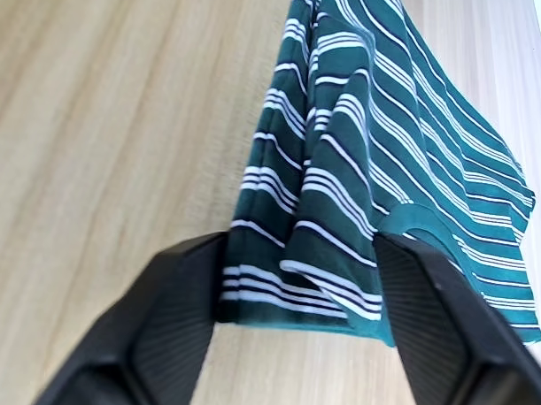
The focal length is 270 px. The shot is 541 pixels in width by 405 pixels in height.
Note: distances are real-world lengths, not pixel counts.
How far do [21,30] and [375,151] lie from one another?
159 millimetres

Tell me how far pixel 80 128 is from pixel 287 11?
122mm

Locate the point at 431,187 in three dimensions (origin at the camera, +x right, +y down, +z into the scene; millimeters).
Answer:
(113, -11, 186)

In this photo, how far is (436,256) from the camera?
0.222 feet

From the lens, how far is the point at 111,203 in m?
0.10

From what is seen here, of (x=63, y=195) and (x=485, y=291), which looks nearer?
(x=63, y=195)

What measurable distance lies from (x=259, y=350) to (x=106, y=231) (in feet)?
0.25

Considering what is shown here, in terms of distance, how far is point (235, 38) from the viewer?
133 mm

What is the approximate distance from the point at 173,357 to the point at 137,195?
60mm

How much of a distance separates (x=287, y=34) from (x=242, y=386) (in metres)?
0.16

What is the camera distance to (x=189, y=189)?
0.11 metres

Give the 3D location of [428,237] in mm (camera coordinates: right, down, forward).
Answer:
(104, 23, 172)

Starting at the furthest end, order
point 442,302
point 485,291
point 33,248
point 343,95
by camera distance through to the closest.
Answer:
1. point 485,291
2. point 343,95
3. point 33,248
4. point 442,302

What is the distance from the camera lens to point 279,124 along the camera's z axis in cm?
11.7

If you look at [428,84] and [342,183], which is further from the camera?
[428,84]

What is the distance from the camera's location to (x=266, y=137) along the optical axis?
0.373 feet

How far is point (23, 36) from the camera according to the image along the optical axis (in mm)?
95

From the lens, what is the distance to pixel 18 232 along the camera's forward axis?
0.279 feet

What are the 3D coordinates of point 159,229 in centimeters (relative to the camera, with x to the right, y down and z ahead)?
(-4.1, 1.0, 10.1)

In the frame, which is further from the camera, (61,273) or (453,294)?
(61,273)

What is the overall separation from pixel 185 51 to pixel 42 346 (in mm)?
120

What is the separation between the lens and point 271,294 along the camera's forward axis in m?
0.09

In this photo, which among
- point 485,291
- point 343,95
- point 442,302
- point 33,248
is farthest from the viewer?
point 485,291
